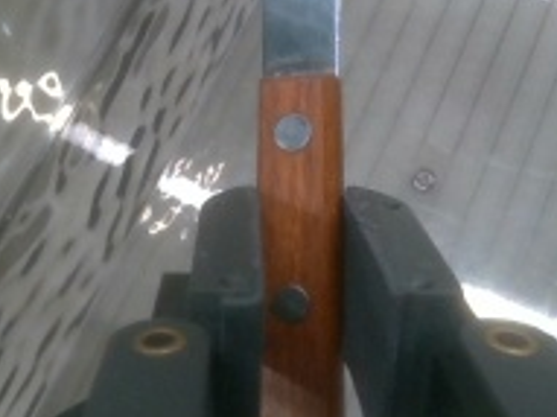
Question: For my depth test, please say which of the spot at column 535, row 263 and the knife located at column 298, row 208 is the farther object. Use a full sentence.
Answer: Out of the spot at column 535, row 263 and the knife located at column 298, row 208, the one further from the camera is the spot at column 535, row 263.

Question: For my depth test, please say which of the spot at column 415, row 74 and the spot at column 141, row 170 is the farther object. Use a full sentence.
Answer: Out of the spot at column 415, row 74 and the spot at column 141, row 170, the one further from the camera is the spot at column 415, row 74.

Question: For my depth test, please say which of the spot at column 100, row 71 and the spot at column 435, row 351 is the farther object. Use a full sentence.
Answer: Out of the spot at column 100, row 71 and the spot at column 435, row 351, the one further from the camera is the spot at column 100, row 71.

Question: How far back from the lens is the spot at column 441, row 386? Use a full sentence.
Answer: The z-distance from the camera to the spot at column 441, row 386 is 74 millimetres.

